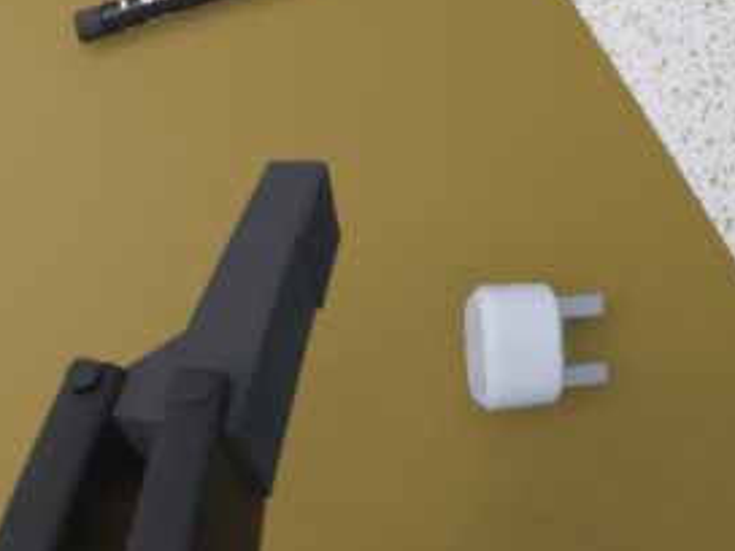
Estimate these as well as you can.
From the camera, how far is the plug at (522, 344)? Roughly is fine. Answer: 0.21m.
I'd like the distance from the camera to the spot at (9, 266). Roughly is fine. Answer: 0.20m.
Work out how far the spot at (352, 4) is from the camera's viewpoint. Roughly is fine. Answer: 0.23m.
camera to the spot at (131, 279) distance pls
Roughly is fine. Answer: 0.21m.
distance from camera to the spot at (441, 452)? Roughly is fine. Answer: 0.23m.
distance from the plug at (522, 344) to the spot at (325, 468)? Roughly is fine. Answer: 0.07m.
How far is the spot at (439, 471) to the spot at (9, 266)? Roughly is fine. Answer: 0.14m.
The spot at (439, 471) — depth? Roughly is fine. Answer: 0.23m.
